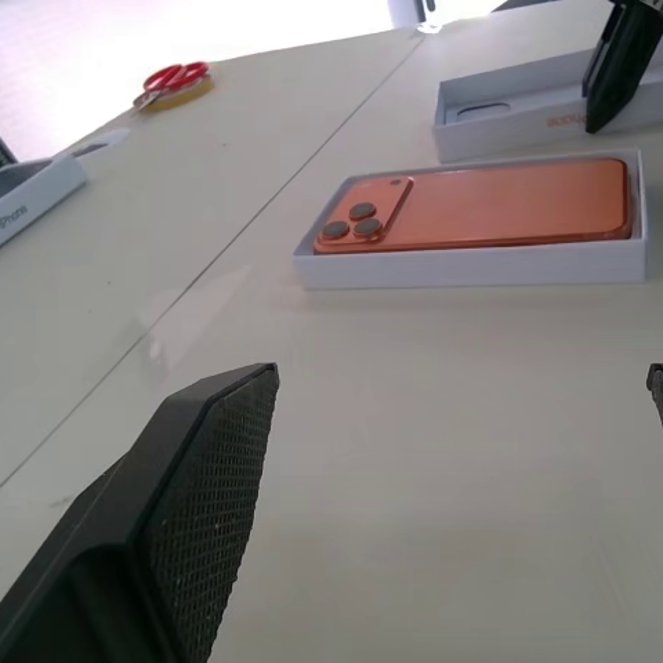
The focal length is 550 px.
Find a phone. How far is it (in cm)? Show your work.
Location: (561, 200)
Edge pixels: (327, 216), (629, 197)
Apparent span = √((629 − 327)² + (216 − 197)²) = 303 px
True span ≈ 15.9 cm
Distance from the camera = focal length × true span ÷ apparent span = 550 × 15.9 ÷ 303 = 28.9 cm
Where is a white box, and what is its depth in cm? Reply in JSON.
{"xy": [470, 120], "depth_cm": 36.6}
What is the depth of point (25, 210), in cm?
48.6
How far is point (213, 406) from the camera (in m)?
0.075
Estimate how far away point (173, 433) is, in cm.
6.9
